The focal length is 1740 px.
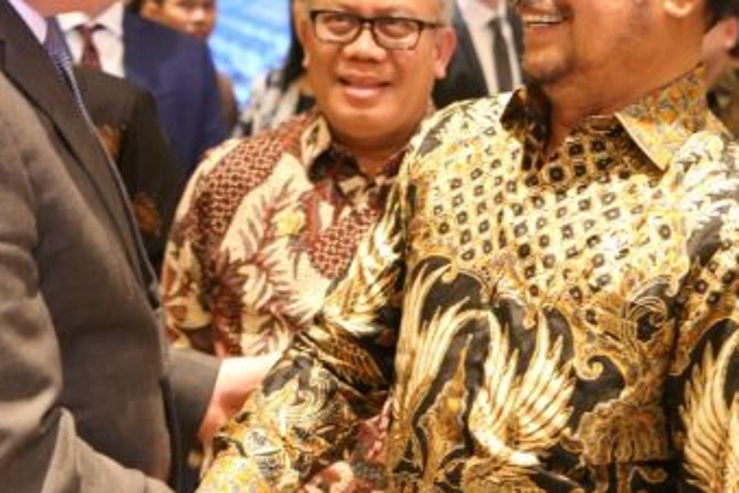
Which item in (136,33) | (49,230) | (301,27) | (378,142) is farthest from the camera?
(136,33)

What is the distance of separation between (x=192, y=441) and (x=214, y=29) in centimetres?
572

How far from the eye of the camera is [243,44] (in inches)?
321

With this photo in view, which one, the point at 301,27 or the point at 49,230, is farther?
the point at 301,27

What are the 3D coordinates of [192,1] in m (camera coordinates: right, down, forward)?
(-0.73, -1.02, 7.19)

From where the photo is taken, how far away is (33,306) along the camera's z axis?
5.32ft

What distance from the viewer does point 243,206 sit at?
111 inches

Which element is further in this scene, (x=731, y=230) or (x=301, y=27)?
(x=301, y=27)

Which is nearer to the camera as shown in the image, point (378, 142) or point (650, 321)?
point (650, 321)

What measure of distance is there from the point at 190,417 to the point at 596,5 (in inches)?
30.8

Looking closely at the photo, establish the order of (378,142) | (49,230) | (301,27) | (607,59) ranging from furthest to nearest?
1. (301,27)
2. (378,142)
3. (607,59)
4. (49,230)

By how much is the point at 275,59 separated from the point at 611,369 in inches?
248

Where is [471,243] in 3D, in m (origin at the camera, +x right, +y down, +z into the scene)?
(0.12, 0.00, 2.01)

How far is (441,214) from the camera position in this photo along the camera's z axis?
6.73 feet

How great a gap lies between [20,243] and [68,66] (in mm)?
387

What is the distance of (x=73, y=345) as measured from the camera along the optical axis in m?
1.75

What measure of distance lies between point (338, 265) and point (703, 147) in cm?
88

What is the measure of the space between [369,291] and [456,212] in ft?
0.58

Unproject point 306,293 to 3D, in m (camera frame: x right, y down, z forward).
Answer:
(-0.10, 0.07, 2.72)

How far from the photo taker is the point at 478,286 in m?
1.99

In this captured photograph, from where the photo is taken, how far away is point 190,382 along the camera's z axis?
7.72 ft

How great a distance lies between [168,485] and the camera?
1.95 m

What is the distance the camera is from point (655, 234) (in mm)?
1906
